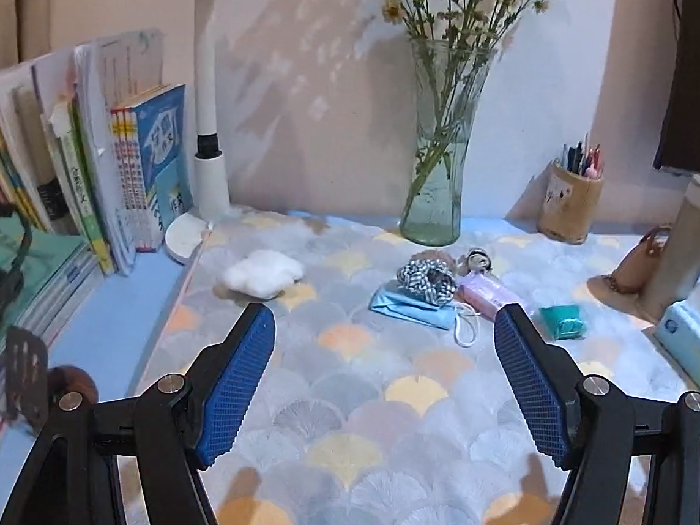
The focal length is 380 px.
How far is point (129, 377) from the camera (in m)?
0.279
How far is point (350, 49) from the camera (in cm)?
51.1
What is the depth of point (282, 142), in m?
0.569
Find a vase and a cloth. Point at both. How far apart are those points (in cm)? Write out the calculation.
Vase: at (451, 76), depth ≈ 45.8 cm
Cloth: at (390, 299), depth ≈ 41.7 cm
Offset across the image ≈ 28.5 cm
Depth offset = 45.8 − 41.7 = 4.1 cm
Straight-line distance = √(offset across the image² + depth offset²) = √(28.5² + 4.1²) = 28.8 cm
